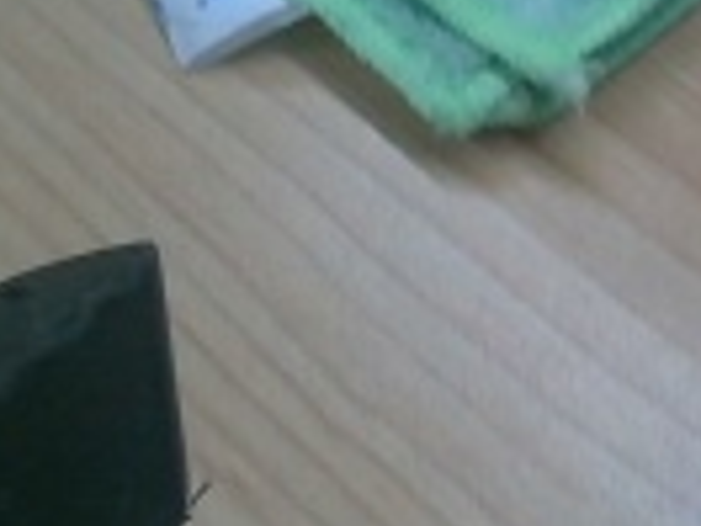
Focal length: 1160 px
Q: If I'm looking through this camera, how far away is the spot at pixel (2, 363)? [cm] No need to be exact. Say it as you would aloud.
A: seven centimetres
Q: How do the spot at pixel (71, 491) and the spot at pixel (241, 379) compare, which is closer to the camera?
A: the spot at pixel (71, 491)
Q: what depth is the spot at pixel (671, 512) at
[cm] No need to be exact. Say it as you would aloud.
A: fifteen centimetres
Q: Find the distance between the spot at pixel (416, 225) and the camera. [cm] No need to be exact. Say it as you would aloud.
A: seventeen centimetres
